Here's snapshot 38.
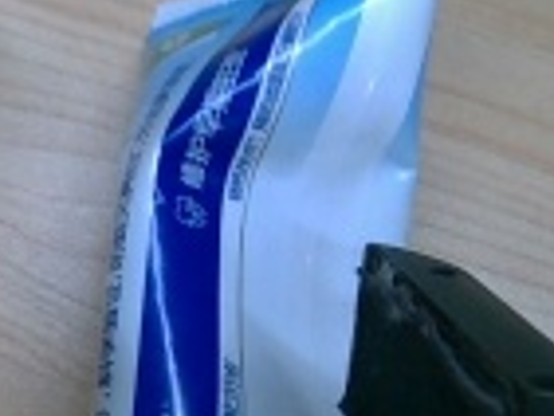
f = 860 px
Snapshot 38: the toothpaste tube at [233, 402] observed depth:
10.6 centimeters
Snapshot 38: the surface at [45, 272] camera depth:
14.1 centimeters
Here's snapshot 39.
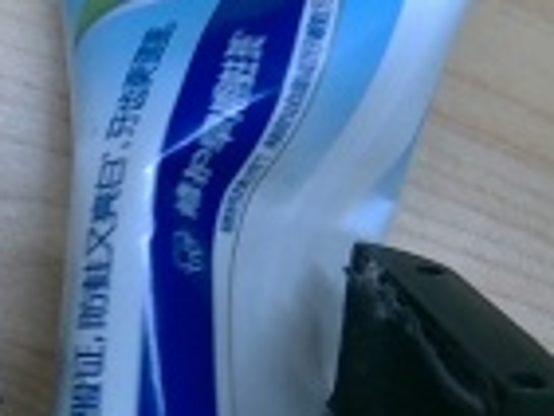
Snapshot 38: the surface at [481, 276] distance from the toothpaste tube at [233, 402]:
6.9 centimeters
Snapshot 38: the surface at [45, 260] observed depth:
14.2 centimeters
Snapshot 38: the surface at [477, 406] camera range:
7.9 centimeters
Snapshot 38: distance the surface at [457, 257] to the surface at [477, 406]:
8.3 centimeters
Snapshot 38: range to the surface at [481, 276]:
16.0 centimeters
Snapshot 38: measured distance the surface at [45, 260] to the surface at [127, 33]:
4.9 centimeters
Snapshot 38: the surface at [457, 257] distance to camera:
16.1 centimeters
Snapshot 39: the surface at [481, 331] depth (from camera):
8.4 centimeters
